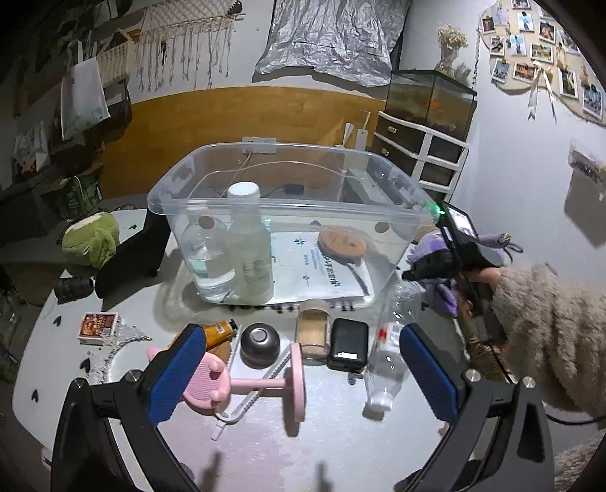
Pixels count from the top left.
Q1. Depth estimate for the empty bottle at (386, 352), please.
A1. 26.7 centimetres.

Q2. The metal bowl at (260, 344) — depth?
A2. 28.4 centimetres.

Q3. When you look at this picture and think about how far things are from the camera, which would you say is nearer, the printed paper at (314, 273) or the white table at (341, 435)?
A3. The white table.

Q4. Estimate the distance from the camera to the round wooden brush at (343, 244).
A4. 29.0 centimetres.

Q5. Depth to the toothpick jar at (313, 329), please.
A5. 31.8 centimetres.

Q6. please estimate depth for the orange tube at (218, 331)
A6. 30.7 centimetres.

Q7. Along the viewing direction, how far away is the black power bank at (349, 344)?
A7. 31.6 centimetres.

